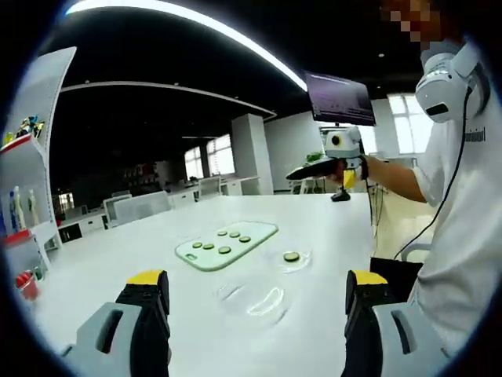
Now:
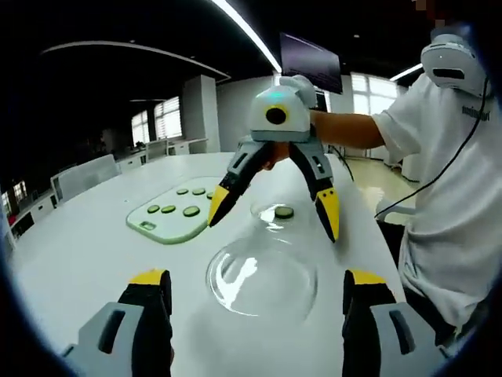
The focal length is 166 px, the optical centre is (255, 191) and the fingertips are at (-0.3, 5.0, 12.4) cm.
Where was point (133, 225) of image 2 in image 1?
[180, 255]
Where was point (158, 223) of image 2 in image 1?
[198, 256]
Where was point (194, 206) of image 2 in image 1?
[227, 246]
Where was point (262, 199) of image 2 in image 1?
[280, 245]
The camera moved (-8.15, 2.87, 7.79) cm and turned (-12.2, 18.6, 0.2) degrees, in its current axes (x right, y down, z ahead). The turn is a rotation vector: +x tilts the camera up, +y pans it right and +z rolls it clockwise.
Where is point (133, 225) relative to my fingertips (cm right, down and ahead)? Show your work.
In image 1: (180, 255)
Lens distortion: too large to triangulate
Depth by eye ≈ 24.6 cm
Right of the camera ≈ -23.0 cm
Down from the camera ≈ 6.3 cm
Offset = (right, down, depth) − fingertips = (-23.0, 6.3, 24.6) − (-0.3, 5.0, 12.4) = (-22.7, 1.3, 12.2) cm
Between the fingers? no
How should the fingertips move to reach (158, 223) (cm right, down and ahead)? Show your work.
In image 1: (198, 256)
Lens distortion: too large to triangulate
Depth by eye ≈ 25.3 cm
Right of the camera ≈ -17.3 cm
Down from the camera ≈ 5.6 cm
Offset = (right, down, depth) − fingertips = (-17.3, 5.6, 25.3) − (-0.3, 5.0, 12.4) = (-17.0, 0.6, 12.9) cm
Between the fingers? no
